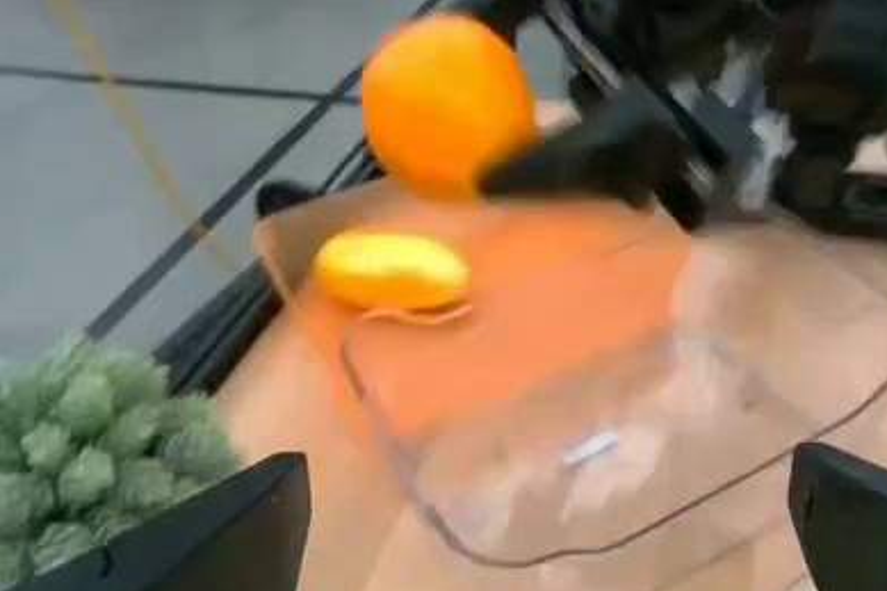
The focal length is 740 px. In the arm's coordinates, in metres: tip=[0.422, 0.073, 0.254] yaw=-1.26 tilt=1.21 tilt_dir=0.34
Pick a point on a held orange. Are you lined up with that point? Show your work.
Held orange: at (445, 99)
Going straight down, the gripper lands: below the picture
Gap right in the picture ≈ -0.026 m
Gap up in the picture ≈ 0.197 m
Picture right, in the arm's axes = (cos(yaw), sin(yaw)) = (cos(-1.26), sin(-1.26)) = (0.306, -0.952)
Picture up, in the arm's axes = (-sin(yaw), cos(yaw)) = (0.952, 0.306)
Move = gap right · picture right + gap up · picture up = -0.026 · (0.306, -0.952) + 0.197 · (0.952, 0.306) = (0.180, 0.085) m
Target = tip + move = (0.422, 0.073) + (0.180, 0.085) = (0.602, 0.158) m
Distance to move = √(0.180² + 0.085²) = 0.199 m
Lined up (within 0.02 m)? 0.199 ≥ 0.02, so no
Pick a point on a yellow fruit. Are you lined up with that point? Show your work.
Yellow fruit: at (393, 274)
Going straight down, the gripper lands: below the picture
Gap right in the picture ≈ -0.080 m
Gap up in the picture ≈ 0.321 m
Picture right, in the arm's axes = (cos(yaw), sin(yaw)) = (cos(-1.26), sin(-1.26)) = (0.306, -0.952)
Picture up, in the arm's axes = (-sin(yaw), cos(yaw)) = (0.952, 0.306)
Move = gap right · picture right + gap up · picture up = -0.080 · (0.306, -0.952) + 0.321 · (0.952, 0.306) = (0.281, 0.174) m
Target = tip + move = (0.422, 0.073) + (0.281, 0.174) = (0.703, 0.247) m
Distance to move = √(0.281² + 0.174²) = 0.331 m
Lined up (within 0.02 m)? 0.331 ≥ 0.02, so no
